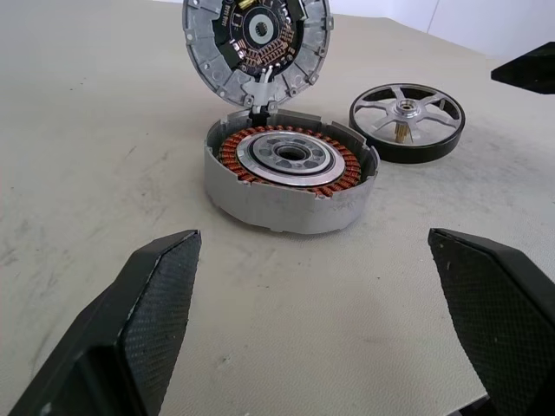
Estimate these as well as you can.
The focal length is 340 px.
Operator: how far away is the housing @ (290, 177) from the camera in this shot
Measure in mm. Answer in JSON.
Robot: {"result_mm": 171}
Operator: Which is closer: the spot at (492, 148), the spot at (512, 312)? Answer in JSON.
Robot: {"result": "spot at (512, 312)"}
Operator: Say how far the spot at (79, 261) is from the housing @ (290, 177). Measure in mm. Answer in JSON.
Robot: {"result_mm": 102}
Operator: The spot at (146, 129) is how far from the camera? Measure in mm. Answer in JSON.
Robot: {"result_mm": 240}
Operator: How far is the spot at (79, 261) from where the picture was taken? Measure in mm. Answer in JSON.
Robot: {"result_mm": 144}
